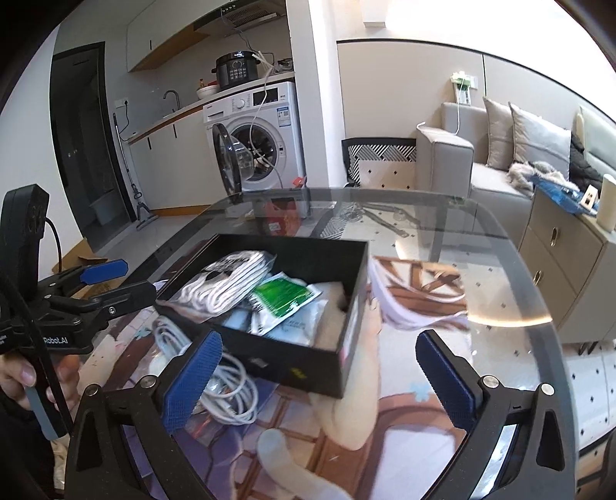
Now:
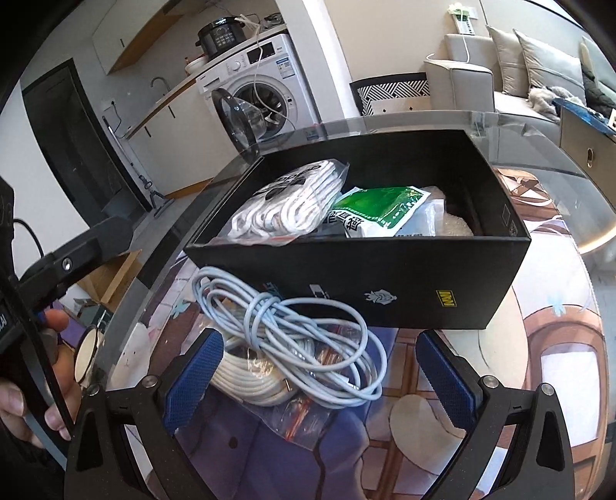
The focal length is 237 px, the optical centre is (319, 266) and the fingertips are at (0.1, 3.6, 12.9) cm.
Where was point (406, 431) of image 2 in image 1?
[267, 451]
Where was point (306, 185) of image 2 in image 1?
[232, 276]
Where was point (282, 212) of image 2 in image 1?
[209, 295]
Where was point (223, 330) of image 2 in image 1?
[166, 357]
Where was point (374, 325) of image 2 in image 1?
[263, 378]
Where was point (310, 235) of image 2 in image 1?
[223, 316]
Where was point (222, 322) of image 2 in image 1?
[167, 352]
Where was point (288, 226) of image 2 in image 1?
[209, 308]
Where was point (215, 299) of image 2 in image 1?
[165, 338]
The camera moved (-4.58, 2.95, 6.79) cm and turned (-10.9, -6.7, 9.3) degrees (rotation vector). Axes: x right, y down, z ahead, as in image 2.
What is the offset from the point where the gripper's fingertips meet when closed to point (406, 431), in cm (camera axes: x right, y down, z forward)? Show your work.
In image 1: (267, 451)
Lens distortion: too large to triangulate
Depth by eye ~ 9.3 cm
Right of the camera ~ 4.5 cm
Down from the camera ~ 8.5 cm
From the fingertips = (right, down, depth) - fingertips = (4.5, 8.5, 9.3) - (0.1, 3.6, 12.9) = (4.4, 4.9, -3.6) cm
Between the fingers? no
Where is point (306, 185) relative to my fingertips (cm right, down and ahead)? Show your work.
In image 1: (232, 276)
Lens distortion: too large to triangulate
Depth by eye ~ 13.2 cm
Right of the camera ~ -0.8 cm
Down from the camera ~ -4.7 cm
From the fingertips = (right, down, depth) - fingertips = (-0.8, -4.7, 13.2) - (0.1, 3.6, 12.9) = (-0.9, -8.3, 0.3) cm
Between the fingers? no
